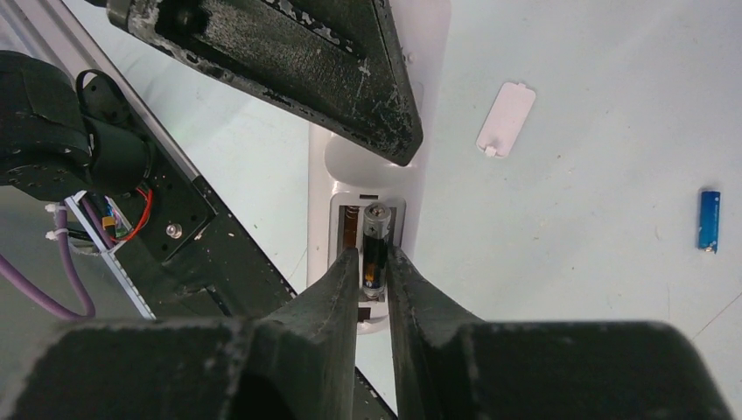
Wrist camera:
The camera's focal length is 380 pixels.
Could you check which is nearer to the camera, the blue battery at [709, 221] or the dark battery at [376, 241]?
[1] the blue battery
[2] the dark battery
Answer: [2] the dark battery
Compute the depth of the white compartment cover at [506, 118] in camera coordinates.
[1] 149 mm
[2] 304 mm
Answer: [2] 304 mm
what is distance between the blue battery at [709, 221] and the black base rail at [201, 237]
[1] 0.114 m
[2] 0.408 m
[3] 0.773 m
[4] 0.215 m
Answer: [2] 0.408 m
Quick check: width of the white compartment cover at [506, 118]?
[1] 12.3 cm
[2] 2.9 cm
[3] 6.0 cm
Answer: [2] 2.9 cm
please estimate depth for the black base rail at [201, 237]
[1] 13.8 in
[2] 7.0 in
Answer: [1] 13.8 in
